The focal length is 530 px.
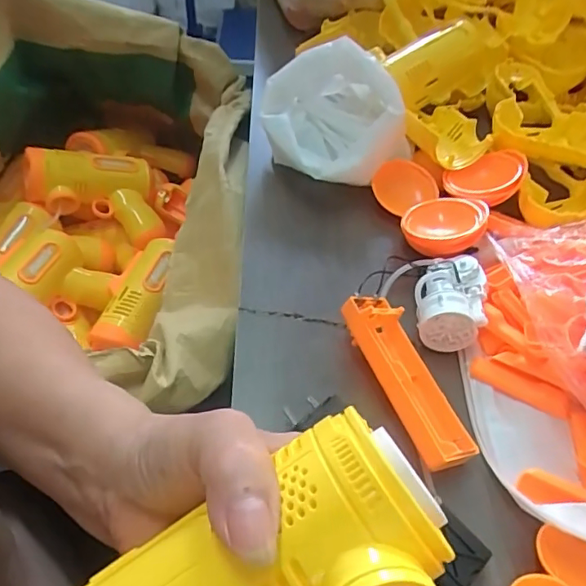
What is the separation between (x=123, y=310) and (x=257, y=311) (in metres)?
0.202

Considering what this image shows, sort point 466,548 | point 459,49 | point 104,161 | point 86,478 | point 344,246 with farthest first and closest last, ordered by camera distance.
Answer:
1. point 104,161
2. point 459,49
3. point 344,246
4. point 466,548
5. point 86,478

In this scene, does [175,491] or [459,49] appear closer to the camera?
[175,491]

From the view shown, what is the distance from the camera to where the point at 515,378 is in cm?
33.0

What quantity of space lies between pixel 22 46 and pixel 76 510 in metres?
0.583

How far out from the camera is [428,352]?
34.7 centimetres

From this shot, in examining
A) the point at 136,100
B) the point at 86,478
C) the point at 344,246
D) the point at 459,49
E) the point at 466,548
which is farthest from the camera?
the point at 136,100

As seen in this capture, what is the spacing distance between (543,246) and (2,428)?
1.127 feet

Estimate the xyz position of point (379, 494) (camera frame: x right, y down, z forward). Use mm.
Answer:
(24, 57, 149)

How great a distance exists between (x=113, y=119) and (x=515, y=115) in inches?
20.14

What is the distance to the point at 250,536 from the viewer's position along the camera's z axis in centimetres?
14.2

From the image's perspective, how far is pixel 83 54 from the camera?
0.612 metres

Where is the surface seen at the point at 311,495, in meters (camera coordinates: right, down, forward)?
(0.005, 0.059, 0.154)

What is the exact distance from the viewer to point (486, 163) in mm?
443

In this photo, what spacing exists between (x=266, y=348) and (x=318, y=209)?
0.127 meters

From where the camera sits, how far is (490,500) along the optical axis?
11.27 inches

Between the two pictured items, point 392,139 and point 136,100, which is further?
point 136,100

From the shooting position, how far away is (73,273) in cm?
54.2

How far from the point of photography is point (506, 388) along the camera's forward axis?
33.1cm

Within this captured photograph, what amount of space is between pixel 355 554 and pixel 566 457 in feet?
0.705

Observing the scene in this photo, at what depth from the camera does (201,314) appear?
411 mm

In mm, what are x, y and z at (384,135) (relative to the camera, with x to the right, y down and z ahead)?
(73, -125, 424)

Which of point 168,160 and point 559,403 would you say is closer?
point 559,403
